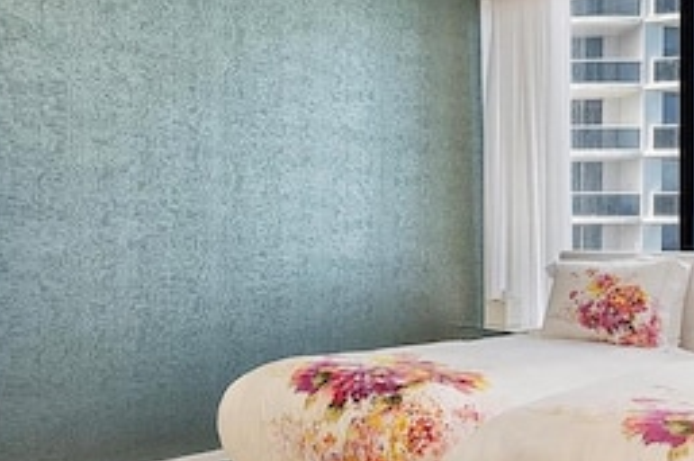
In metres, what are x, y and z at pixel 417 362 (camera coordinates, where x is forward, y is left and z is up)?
(2.70, -0.23, -0.42)

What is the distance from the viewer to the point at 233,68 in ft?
12.8

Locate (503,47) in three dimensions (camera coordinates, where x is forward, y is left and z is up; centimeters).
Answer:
(478, -91, 105)

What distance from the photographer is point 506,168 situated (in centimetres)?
472

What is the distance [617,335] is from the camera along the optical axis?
3391mm

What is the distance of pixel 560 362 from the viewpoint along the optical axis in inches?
116

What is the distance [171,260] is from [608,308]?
184 cm

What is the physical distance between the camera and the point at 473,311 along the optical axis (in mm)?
4875

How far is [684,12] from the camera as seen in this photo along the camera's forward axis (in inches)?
164

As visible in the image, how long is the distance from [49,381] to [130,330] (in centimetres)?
35

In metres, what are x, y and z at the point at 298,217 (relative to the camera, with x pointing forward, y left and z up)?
(4.12, 0.21, 0.06)

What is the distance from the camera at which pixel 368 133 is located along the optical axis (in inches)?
174

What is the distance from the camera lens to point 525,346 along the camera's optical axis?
11.1 ft

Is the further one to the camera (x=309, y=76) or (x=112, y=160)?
(x=309, y=76)

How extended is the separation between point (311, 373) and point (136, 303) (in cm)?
118

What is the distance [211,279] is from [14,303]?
81 cm

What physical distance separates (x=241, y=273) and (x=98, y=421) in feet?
2.79

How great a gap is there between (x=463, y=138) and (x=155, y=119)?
189 centimetres

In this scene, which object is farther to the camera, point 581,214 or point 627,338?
point 581,214

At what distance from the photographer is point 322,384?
2.56 m

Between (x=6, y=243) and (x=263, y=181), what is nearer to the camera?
(x=6, y=243)
